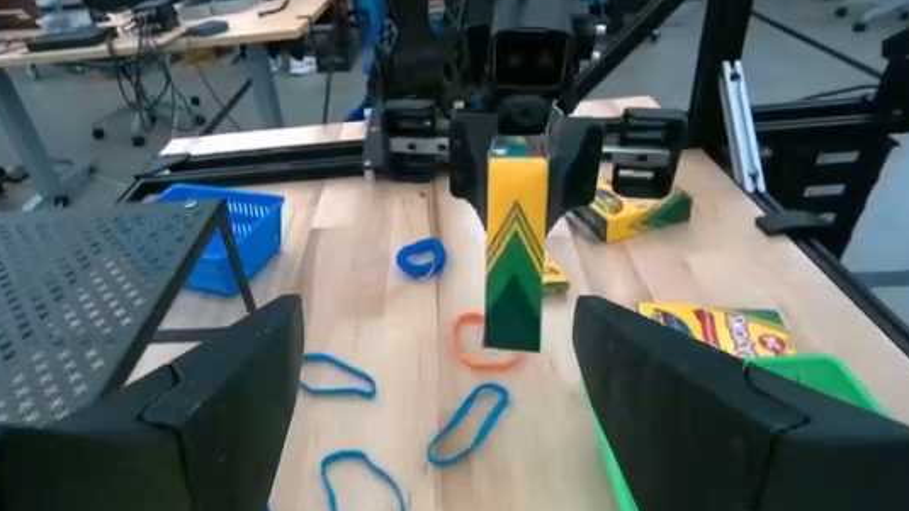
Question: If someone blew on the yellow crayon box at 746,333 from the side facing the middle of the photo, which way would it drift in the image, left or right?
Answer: right

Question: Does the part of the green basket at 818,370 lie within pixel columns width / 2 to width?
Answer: yes

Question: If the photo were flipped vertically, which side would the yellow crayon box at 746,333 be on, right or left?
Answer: right

